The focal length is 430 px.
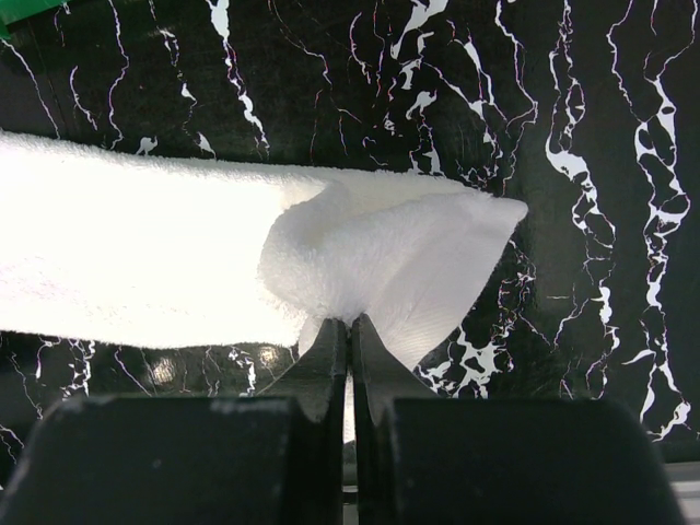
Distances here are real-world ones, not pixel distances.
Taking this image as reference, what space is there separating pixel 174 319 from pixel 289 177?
14.3 centimetres

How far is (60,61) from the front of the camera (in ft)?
0.915

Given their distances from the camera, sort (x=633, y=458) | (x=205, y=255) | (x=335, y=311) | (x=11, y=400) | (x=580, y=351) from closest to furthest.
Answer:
1. (x=633, y=458)
2. (x=335, y=311)
3. (x=205, y=255)
4. (x=580, y=351)
5. (x=11, y=400)

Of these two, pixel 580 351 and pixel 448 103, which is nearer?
pixel 448 103

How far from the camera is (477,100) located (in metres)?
0.268

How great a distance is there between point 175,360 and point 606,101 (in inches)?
14.28

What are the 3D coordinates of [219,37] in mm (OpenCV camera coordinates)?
(-85, -144, 267)

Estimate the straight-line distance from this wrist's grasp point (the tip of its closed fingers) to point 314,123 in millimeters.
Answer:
175

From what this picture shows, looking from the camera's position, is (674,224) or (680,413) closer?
(674,224)

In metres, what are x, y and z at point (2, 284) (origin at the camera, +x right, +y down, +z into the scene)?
(-0.263, 0.013, 0.316)

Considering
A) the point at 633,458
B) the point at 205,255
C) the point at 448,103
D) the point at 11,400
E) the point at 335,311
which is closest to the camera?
the point at 633,458

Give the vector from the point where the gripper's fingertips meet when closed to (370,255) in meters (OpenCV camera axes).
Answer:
(0.008, -0.024, 0.013)

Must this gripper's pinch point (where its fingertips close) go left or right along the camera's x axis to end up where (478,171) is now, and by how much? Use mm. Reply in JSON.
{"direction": "right", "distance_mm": 84}

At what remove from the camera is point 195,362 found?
348 mm

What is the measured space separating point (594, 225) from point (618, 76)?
94 millimetres

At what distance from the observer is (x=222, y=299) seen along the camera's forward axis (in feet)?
1.016

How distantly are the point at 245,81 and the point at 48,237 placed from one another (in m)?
0.180

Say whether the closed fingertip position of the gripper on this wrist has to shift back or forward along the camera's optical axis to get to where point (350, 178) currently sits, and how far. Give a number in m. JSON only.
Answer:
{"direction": "forward", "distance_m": 0.128}

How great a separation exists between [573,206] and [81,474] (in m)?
0.310

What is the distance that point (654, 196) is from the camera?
280 millimetres

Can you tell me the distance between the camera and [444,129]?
0.905ft

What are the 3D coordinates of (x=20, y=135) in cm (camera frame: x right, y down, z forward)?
(-23.1, -9.1, 29.3)

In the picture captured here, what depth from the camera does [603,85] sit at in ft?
0.855

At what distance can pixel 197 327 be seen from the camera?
326 millimetres

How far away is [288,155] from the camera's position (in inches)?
11.35

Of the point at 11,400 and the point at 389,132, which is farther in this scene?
the point at 11,400

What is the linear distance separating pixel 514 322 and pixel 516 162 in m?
0.116
